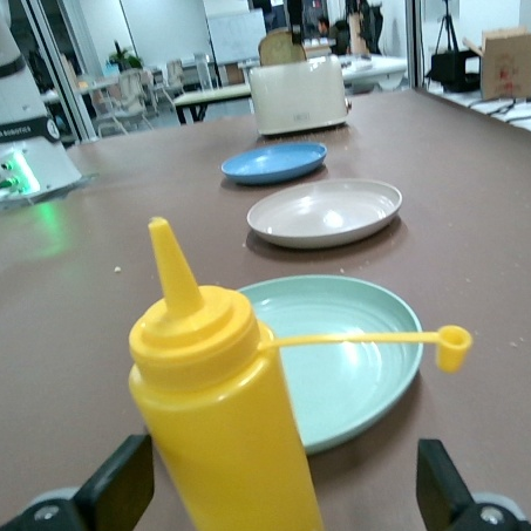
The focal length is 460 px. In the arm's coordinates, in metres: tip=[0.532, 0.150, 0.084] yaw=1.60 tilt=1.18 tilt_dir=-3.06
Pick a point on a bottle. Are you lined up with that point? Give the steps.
Bottle: at (224, 423)
Spot straight below the gripper: (289, 448)
Offset right in the image ~ -0.011 m
Offset up in the image ~ -0.022 m (measured in the arm's xy plane; from this camera angle, the point appears above the landing spot)
Image right, in the arm's axes = (cos(yaw), sin(yaw)) = (cos(1.60), sin(1.60)) = (-0.029, 1.000)
Image up, in the arm's axes = (-sin(yaw), cos(yaw)) = (-1.000, -0.029)
Move = offset right * image right + offset up * image up = -0.011 * (-0.029, 1.000) + (-0.022) * (-1.000, -0.029) = (0.022, -0.010) m
Target = tip + move = (0.532, 0.150) + (0.022, -0.010) = (0.554, 0.140) m
Length of the move = sqrt(0.022**2 + (-0.010)**2) = 0.024 m
Lined up (within 0.02 m)? 0.024 >= 0.02, so no
